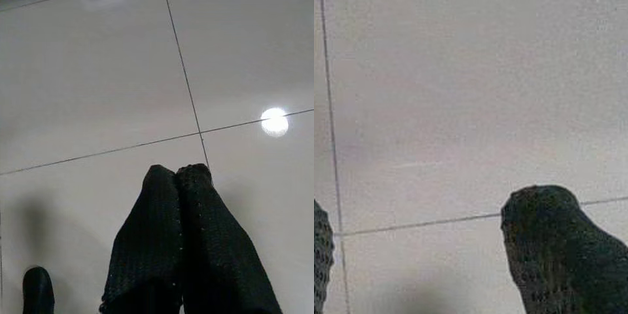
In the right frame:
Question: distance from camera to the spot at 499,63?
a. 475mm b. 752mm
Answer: b

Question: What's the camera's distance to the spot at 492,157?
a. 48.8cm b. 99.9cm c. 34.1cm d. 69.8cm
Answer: d

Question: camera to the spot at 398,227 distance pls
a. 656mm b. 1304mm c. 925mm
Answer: a

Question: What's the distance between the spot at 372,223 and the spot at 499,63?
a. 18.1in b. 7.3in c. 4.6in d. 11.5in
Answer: d

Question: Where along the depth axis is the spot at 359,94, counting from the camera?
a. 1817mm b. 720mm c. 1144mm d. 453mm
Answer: b

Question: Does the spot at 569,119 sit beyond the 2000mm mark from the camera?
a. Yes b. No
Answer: b

